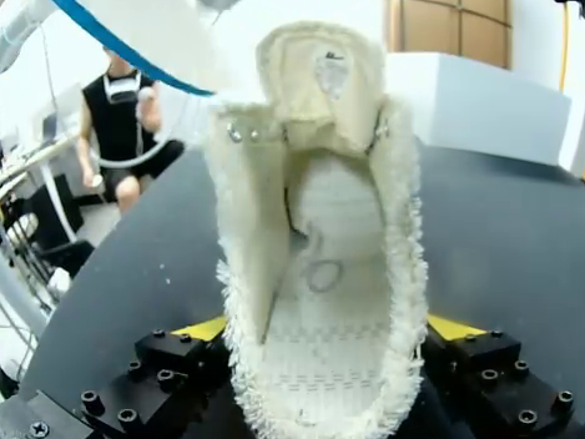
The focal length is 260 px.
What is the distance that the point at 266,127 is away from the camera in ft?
0.476

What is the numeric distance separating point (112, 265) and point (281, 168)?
6.23 inches

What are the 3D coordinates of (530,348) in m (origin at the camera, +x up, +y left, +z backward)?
(-0.072, -0.127, -0.087)

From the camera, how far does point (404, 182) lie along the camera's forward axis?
0.091 m

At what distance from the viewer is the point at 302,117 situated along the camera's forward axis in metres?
0.159

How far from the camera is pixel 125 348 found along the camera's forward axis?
118mm

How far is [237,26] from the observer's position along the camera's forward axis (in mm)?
1223

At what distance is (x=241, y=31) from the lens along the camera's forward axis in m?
1.243

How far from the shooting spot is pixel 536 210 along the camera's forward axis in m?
0.192

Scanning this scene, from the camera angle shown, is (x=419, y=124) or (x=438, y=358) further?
(x=419, y=124)

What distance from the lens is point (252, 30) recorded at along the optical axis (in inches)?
48.54

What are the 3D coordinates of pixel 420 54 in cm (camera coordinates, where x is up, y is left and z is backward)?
(26.6, -19.2, -32.2)

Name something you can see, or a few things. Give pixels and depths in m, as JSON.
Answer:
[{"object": "shoe", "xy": [318, 306], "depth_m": 0.122}]

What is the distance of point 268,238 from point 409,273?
0.231 feet

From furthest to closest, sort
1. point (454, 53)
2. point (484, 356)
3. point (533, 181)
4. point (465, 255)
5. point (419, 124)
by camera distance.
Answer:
point (454, 53), point (419, 124), point (533, 181), point (465, 255), point (484, 356)

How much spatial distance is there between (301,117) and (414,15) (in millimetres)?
1427

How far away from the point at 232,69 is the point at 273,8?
44.4cm

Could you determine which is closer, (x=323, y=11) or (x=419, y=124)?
(x=419, y=124)
